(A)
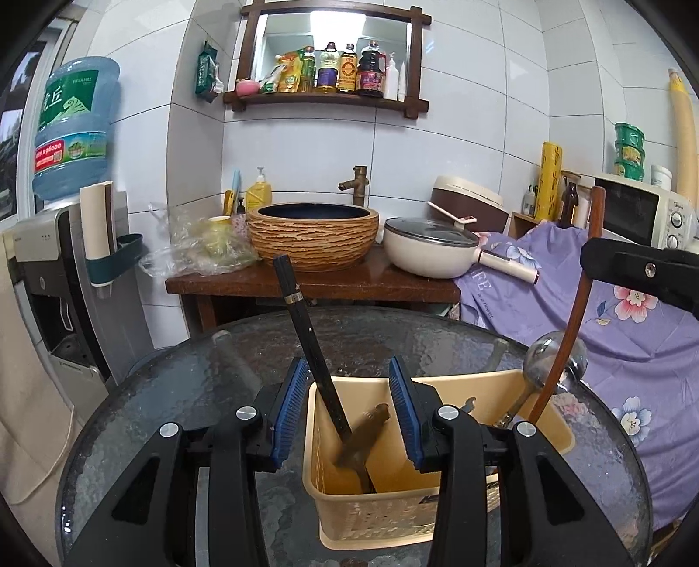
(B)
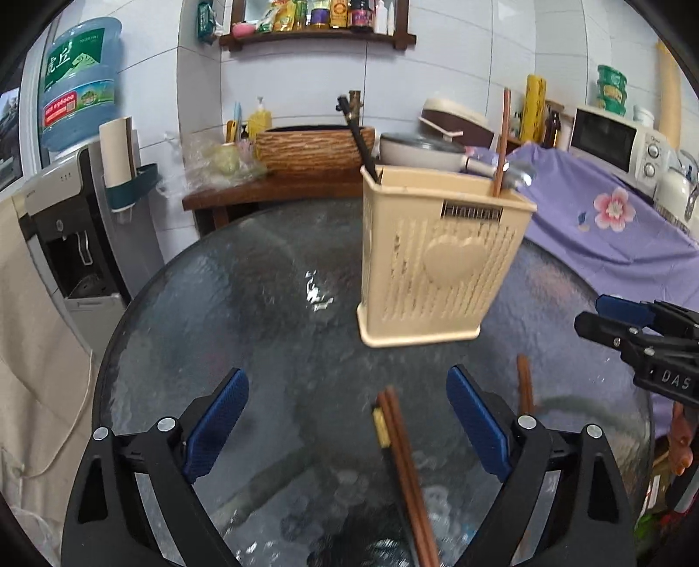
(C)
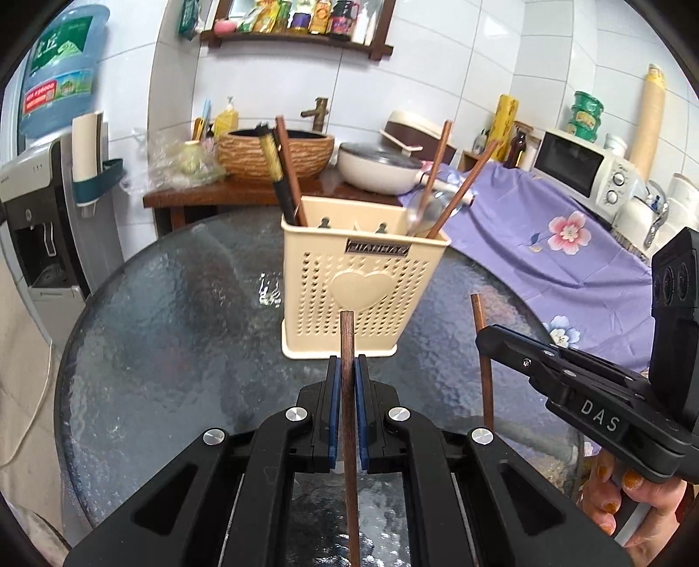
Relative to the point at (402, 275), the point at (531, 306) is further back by 40.7 centimetres.
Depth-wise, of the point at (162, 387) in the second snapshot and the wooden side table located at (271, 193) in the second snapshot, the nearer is the point at (162, 387) in the second snapshot.
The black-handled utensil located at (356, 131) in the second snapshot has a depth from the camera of 19.3 centimetres.
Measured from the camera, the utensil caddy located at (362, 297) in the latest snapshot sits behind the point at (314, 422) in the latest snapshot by 16.1 centimetres.
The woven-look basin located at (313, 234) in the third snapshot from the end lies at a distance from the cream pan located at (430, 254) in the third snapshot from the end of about 29.1 centimetres.
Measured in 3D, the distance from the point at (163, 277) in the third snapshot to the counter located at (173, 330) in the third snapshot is 12.2 centimetres.
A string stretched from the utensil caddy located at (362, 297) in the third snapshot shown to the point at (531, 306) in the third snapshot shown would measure 65.2 centimetres.
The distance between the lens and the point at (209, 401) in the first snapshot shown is 28.8 centimetres.
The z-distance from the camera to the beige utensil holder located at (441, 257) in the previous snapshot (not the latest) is 19.8 centimetres.
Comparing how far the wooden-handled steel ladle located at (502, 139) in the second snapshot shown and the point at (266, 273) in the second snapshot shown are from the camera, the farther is the point at (266, 273) in the second snapshot shown.
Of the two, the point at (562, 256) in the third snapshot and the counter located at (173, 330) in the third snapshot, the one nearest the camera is the counter located at (173, 330) in the third snapshot.
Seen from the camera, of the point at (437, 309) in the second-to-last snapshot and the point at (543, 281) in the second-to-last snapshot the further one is the point at (543, 281) in the second-to-last snapshot.
